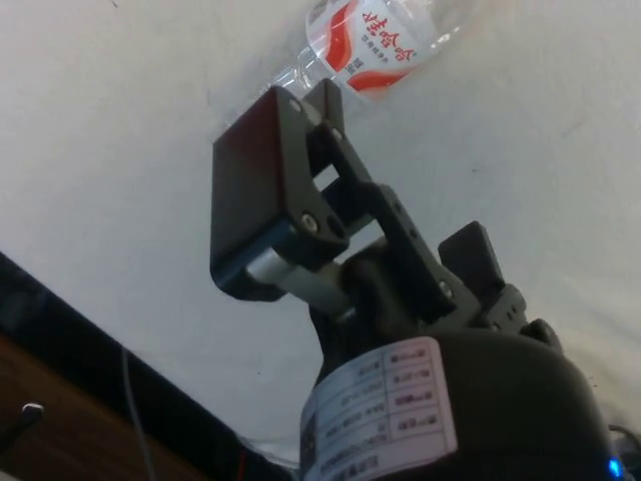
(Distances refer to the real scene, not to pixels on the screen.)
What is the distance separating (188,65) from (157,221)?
0.169 meters

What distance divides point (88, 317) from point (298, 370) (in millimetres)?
242

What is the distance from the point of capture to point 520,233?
1.685ft

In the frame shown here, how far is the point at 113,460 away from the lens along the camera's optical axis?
105.3cm

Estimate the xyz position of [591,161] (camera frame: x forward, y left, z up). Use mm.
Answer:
(453, -198, 66)

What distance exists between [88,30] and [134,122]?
0.075 meters

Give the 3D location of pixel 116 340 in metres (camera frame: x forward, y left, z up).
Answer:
(0.702, 0.236, -0.102)

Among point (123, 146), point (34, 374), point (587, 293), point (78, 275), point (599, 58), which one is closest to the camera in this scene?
point (599, 58)

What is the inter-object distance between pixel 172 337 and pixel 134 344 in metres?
0.053

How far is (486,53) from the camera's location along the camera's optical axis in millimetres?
399

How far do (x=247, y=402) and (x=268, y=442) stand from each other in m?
0.111

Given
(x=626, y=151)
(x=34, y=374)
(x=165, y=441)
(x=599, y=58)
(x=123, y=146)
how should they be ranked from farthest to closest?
(x=165, y=441), (x=34, y=374), (x=123, y=146), (x=626, y=151), (x=599, y=58)

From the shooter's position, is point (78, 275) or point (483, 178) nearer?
point (483, 178)

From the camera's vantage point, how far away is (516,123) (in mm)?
436

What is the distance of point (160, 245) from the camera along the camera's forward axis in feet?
1.881

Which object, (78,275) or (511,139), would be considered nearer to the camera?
(511,139)

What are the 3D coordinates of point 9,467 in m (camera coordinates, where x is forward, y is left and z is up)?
(1.127, 0.575, -0.397)

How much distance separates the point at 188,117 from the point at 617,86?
301 millimetres

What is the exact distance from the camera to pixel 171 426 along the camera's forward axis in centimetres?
105.4

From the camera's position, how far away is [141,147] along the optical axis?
0.488 metres

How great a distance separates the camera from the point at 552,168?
1.515 feet

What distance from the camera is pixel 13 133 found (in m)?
0.491

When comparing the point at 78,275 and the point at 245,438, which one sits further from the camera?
the point at 245,438
